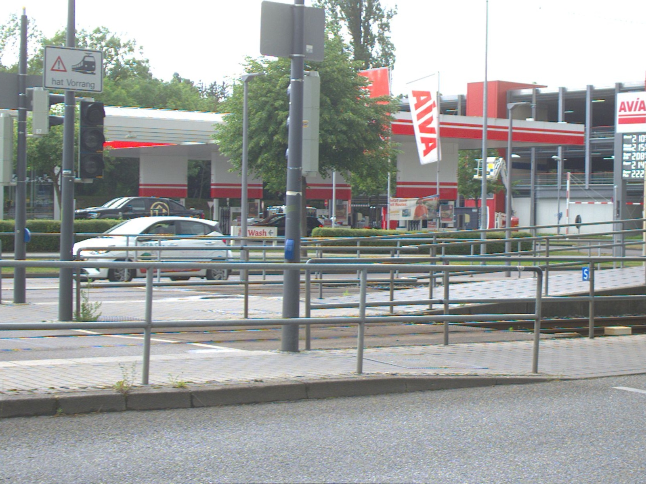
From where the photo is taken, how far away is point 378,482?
7763mm

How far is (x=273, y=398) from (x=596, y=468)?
275 cm

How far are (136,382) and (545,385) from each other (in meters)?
3.76

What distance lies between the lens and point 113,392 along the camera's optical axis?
9.80 m

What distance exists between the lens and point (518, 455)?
8.60 meters

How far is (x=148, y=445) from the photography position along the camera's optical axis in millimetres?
8549

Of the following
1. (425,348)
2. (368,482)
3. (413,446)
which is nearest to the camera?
(368,482)

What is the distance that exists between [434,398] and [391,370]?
3.40ft

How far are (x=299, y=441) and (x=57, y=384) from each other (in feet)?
7.12

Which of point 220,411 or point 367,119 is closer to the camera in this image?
point 220,411

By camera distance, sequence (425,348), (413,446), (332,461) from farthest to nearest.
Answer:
1. (425,348)
2. (413,446)
3. (332,461)

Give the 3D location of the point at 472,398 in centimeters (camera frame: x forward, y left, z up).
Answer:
(1097, -118, -123)

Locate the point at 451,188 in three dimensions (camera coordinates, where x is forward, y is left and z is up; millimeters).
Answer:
(66871, -6195, 2584)

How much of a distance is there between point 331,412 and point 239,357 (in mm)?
2510

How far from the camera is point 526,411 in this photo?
1046 centimetres

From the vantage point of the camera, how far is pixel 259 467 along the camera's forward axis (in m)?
7.99

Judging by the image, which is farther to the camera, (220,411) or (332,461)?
(220,411)

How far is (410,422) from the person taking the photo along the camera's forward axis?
31.8ft

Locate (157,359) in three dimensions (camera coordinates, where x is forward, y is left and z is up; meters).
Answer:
(12.16, 1.46, -1.03)

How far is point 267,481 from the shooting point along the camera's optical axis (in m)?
7.68

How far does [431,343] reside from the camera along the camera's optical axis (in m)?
14.4

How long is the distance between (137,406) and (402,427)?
183 centimetres

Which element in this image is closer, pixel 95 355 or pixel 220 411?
pixel 220 411
